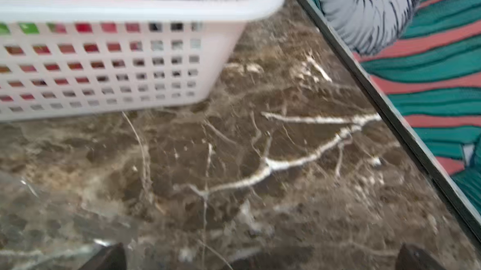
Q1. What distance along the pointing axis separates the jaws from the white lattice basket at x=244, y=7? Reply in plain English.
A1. The white lattice basket at x=244, y=7 lies ahead of the gripper tips, along the gripper axis, by 8.2 cm.

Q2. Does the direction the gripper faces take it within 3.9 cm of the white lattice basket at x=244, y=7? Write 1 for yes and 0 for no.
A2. 0

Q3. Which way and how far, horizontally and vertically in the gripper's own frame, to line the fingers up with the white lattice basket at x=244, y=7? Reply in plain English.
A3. The sideways and vertical offset from the gripper's axis to the white lattice basket at x=244, y=7 is 0.8 cm to the left and 6.6 cm up.

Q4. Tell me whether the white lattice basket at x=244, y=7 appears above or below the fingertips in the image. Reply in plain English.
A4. The white lattice basket at x=244, y=7 appears above the fingertips in the image.

